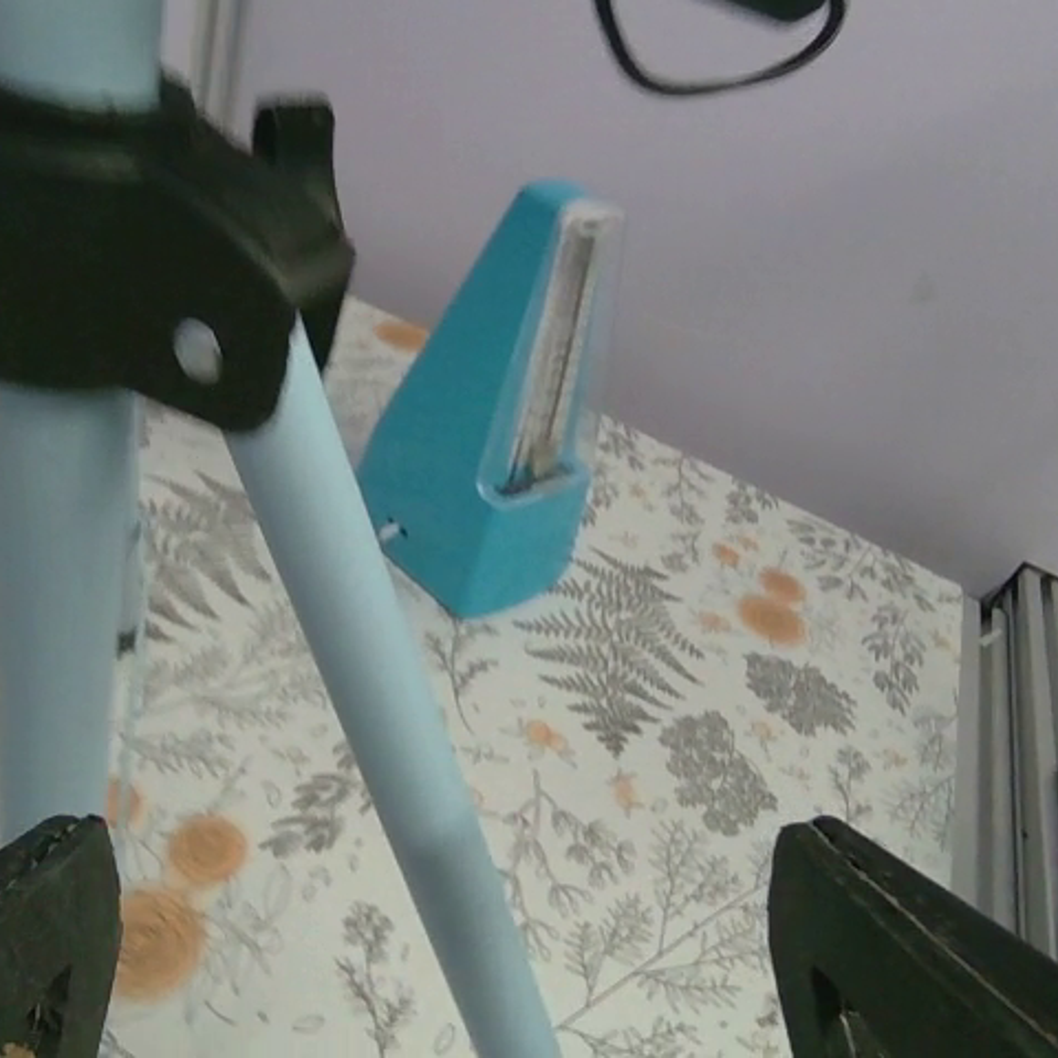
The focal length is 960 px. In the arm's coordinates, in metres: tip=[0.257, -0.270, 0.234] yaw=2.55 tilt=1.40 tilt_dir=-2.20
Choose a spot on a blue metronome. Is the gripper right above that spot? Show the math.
Blue metronome: pixel (481, 446)
Where the gripper would land: below the picture
Gap right in the picture: about 0.052 m
Gap up in the picture: about 0.332 m
Picture right, in the arm's axes = (cos(yaw), sin(yaw)) = (cos(2.55), sin(2.55)) = (-0.830, 0.558)
Picture up, in the arm's axes = (-sin(yaw), cos(yaw)) = (-0.558, -0.830)
Move = gap right * picture right + gap up * picture up = 0.052 * (-0.830, 0.558) + 0.332 * (-0.558, -0.830) = (-0.228, -0.247) m
Goal = tip + move = (0.257, -0.270) + (-0.228, -0.247) = (0.029, -0.517) m
Length of the move = sqrt((-0.228)^2 + (-0.247)^2) = 0.336 m
Lined up (within 0.02 m)? 0.336 >= 0.02, so no
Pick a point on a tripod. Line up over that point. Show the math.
Tripod: pixel (1, 219)
Where the gripper would land: below the picture
Gap right in the picture: about -0.059 m
Gap up in the picture: about 0.043 m
Picture right, in the arm's axes = (cos(yaw), sin(yaw)) = (cos(2.55), sin(2.55)) = (-0.830, 0.558)
Picture up, in the arm's axes = (-sin(yaw), cos(yaw)) = (-0.558, -0.830)
Move = gap right * picture right + gap up * picture up = -0.059 * (-0.830, 0.558) + 0.043 * (-0.558, -0.830) = (0.025, -0.069) m
Goal = tip + move = (0.257, -0.270) + (0.025, -0.069) = (0.282, -0.339) m
Length of the move = sqrt(0.025^2 + (-0.069)^2) = 0.073 m
Lined up before the move (within 0.02 m)? 0.073 >= 0.02, so no
